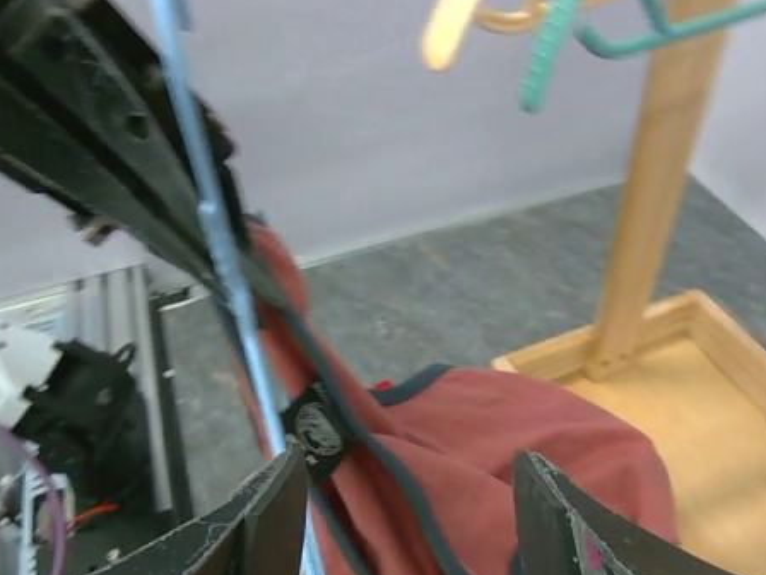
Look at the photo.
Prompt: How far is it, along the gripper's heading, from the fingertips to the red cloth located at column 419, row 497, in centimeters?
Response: 10.6 cm.

